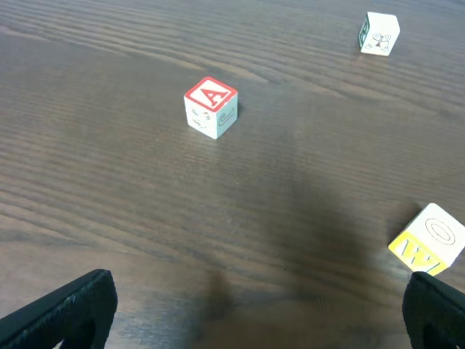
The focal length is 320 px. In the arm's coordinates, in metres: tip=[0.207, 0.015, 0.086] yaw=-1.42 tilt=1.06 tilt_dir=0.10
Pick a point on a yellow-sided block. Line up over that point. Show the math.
Yellow-sided block: pixel (415, 254)
Going straight down, the gripper lands at: (239, 336)
Error right in the image ≈ 0.105 m
Error up in the image ≈ 0.044 m
Image right, in the arm's axes = (cos(yaw), sin(yaw)) = (cos(-1.42), sin(-1.42)) = (0.150, -0.989)
Image up, in the arm's axes = (-sin(yaw), cos(yaw)) = (0.989, 0.150)
Move = error right × image right + error up × image up = 0.105 × (0.150, -0.989) + 0.044 × (0.989, 0.150) = (0.059, -0.097) m
Goal = tip + move = (0.207, 0.015) + (0.059, -0.097) = (0.266, -0.082) m
Distance to move = √(0.059² + (-0.097)²) = 0.114 m
Lined up before the move (within 0.02 m)? 0.114 ≥ 0.02, so no
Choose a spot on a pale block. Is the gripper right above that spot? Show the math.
Pale block: pixel (378, 33)
Going straight down, the gripper lands at: (239, 336)
Error right in the image ≈ 0.125 m
Error up in the image ≈ 0.266 m
Image right, in the arm's axes = (cos(yaw), sin(yaw)) = (cos(-1.42), sin(-1.42)) = (0.150, -0.989)
Image up, in the arm's axes = (-sin(yaw), cos(yaw)) = (0.989, 0.150)
Move = error right × image right + error up × image up = 0.125 × (0.150, -0.989) + 0.266 × (0.989, 0.150) = (0.282, -0.084) m
Goal = tip + move = (0.207, 0.015) + (0.282, -0.084) = (0.489, -0.069) m
Distance to move = √(0.282² + (-0.084)²) = 0.294 m
Lined up (within 0.02 m)? 0.294 ≥ 0.02, so no
